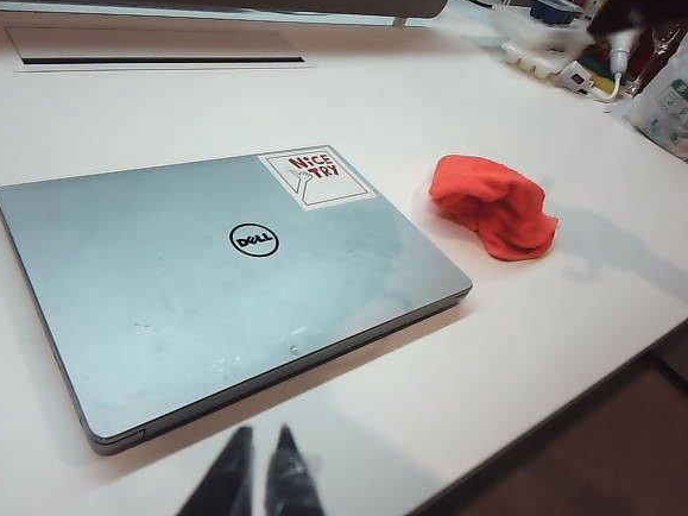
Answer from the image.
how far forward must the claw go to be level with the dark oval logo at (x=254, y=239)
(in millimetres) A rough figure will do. 319
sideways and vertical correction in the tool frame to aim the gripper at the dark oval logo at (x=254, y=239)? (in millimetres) 46 to the left, then 140 down
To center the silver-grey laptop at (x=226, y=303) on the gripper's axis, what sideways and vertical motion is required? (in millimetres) 58 to the left, then 151 down
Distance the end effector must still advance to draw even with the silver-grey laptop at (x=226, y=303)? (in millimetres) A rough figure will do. 245
